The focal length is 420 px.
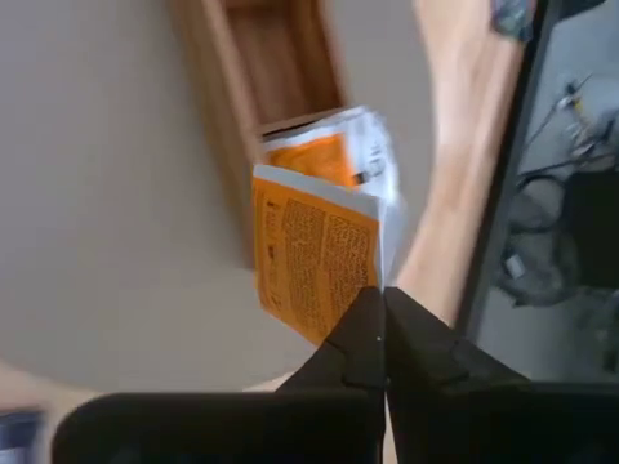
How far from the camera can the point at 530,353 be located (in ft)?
6.908

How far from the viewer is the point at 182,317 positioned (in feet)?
0.828

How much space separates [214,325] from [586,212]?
229.1cm

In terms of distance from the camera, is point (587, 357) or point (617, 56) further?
point (617, 56)

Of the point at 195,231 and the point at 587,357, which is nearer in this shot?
the point at 195,231

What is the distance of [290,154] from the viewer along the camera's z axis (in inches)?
9.00

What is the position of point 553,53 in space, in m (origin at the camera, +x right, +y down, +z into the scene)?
(1.292, -0.946, 2.104)

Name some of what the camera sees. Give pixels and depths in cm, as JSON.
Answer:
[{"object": "orange tea packet", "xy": [315, 268], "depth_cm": 12.6}]

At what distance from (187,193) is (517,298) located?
1325 mm

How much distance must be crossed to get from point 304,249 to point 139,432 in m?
0.094

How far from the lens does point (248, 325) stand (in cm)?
27.6

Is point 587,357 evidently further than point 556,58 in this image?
Yes

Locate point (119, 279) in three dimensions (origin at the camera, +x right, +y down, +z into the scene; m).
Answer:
(-0.102, 0.025, 0.233)

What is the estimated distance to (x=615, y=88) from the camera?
2.539m

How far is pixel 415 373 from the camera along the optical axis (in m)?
0.069

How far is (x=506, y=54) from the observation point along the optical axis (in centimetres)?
43.5

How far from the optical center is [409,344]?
73 millimetres

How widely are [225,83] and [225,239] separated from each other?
0.308ft
